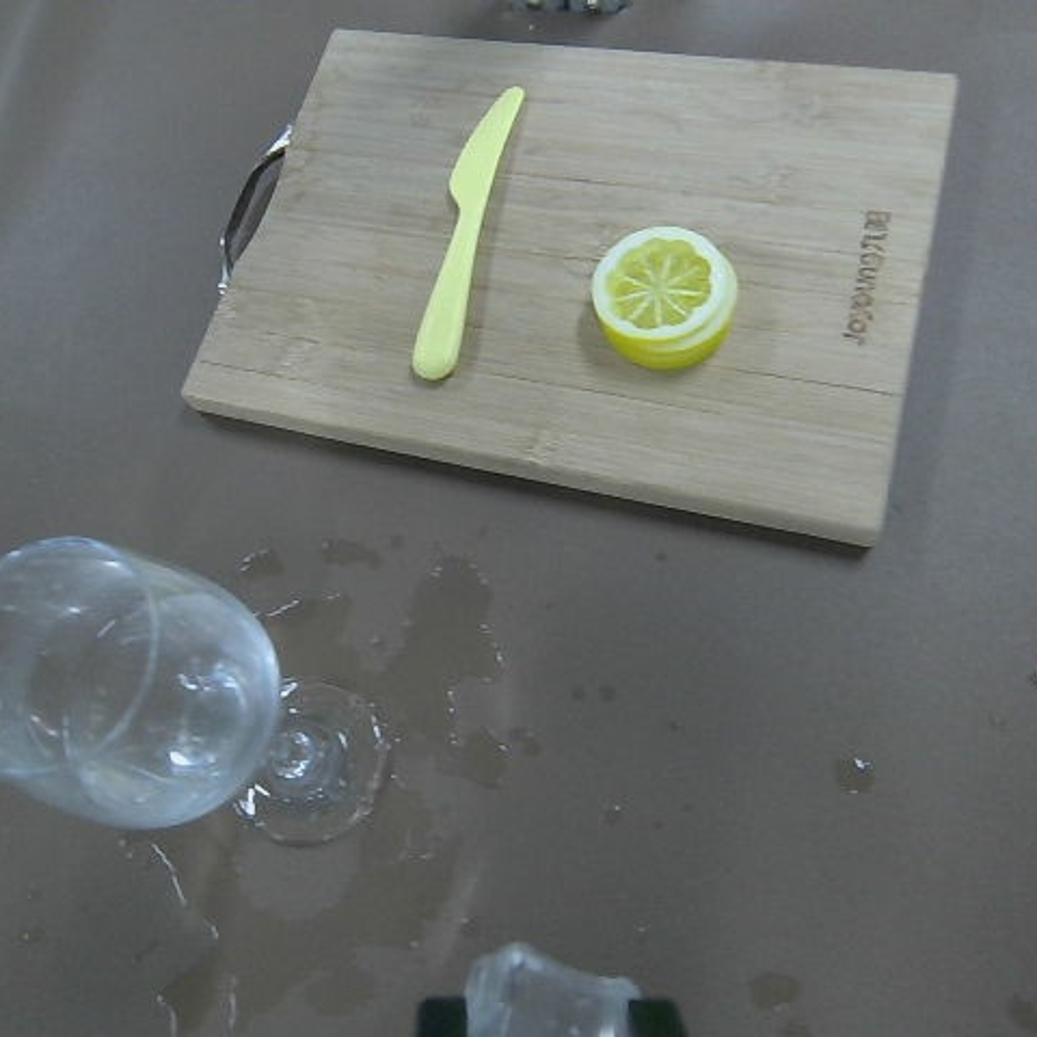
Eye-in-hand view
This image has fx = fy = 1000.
the cutting board width across	32.2 cm
camera depth of the cutting board	46.8 cm
